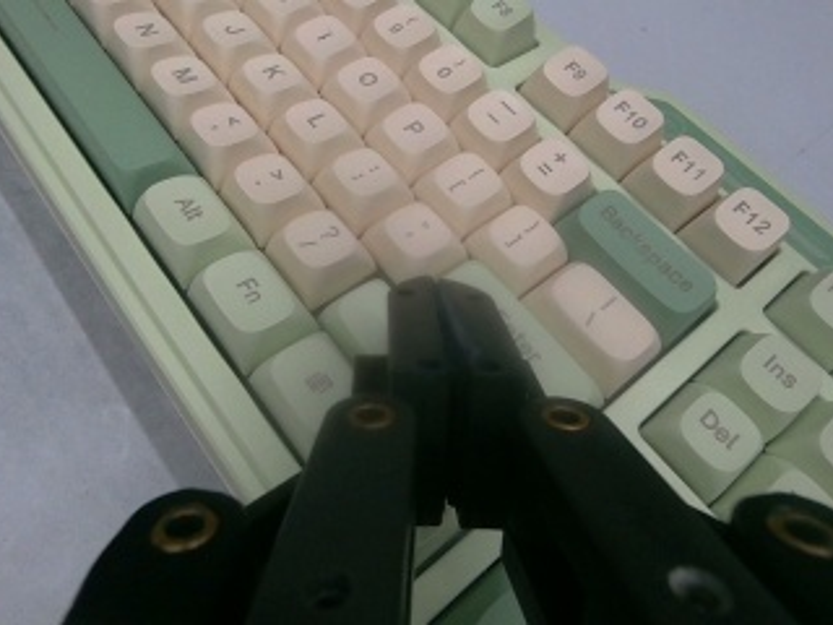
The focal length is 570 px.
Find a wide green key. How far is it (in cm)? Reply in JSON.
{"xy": [618, 240], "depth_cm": 12.5}
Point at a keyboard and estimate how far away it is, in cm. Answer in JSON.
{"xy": [287, 152], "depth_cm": 13.3}
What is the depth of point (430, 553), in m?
0.096
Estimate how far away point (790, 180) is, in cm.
20.1
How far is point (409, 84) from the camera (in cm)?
14.5
